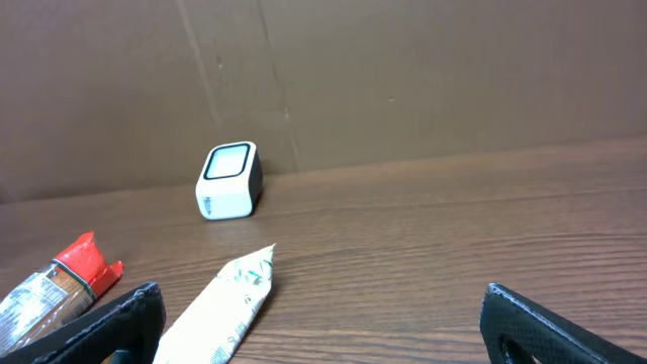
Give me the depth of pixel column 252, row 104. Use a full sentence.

Pixel column 252, row 104 has a depth from the camera of 24.2 in.

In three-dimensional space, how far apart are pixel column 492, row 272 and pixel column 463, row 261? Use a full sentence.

The 3D distance between pixel column 492, row 272 and pixel column 463, row 261 comes to 1.2 in.

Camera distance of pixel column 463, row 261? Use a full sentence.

Along the camera's viewing axis, pixel column 463, row 261 is 13.8 in out.

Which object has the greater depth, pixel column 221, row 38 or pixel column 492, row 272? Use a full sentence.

Comparing how far pixel column 221, row 38 and pixel column 492, row 272 are from the camera, the farther is pixel column 221, row 38.

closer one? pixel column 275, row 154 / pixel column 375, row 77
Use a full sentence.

Checking pixel column 275, row 154 against pixel column 375, row 77, the one with less depth is pixel column 375, row 77.

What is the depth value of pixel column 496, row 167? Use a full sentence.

The camera depth at pixel column 496, row 167 is 20.5 in.

